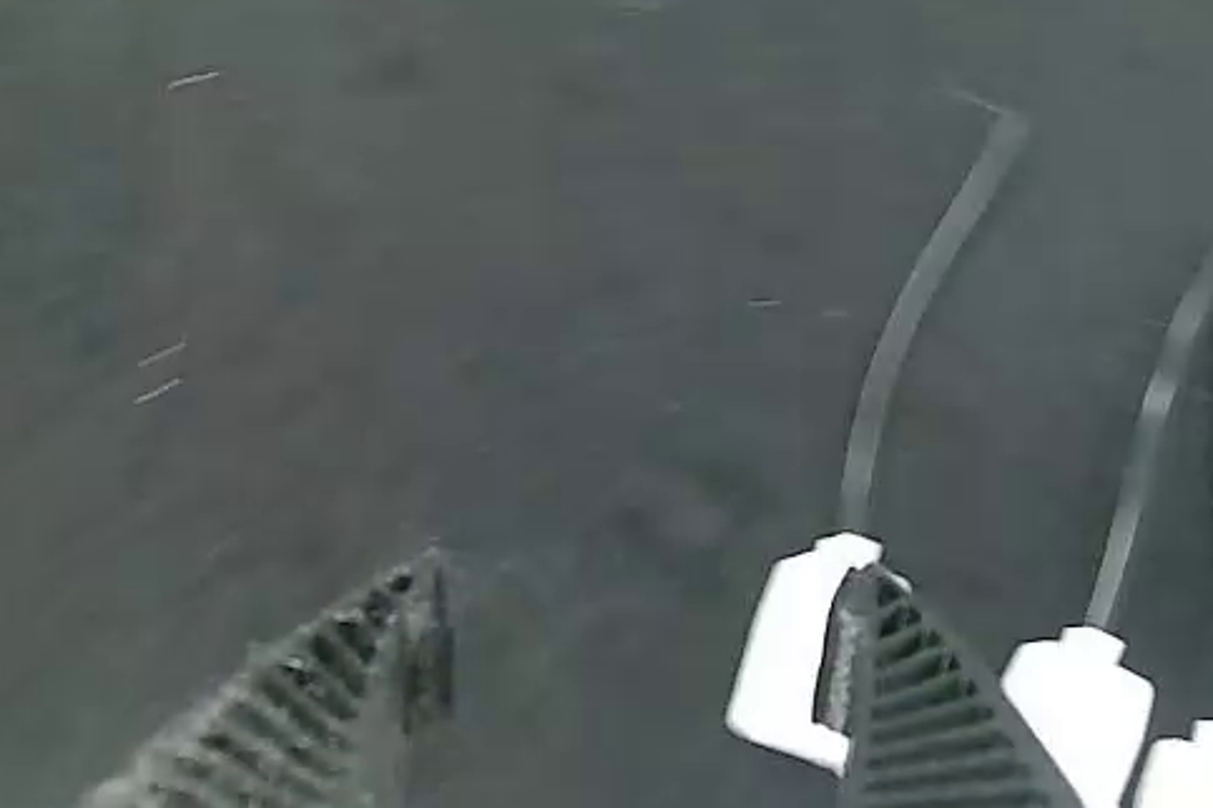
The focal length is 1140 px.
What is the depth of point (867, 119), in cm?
31.5
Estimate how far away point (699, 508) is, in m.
0.304
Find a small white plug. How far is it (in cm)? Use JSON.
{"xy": [794, 653], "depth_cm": 30.3}
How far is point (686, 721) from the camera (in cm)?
30.0
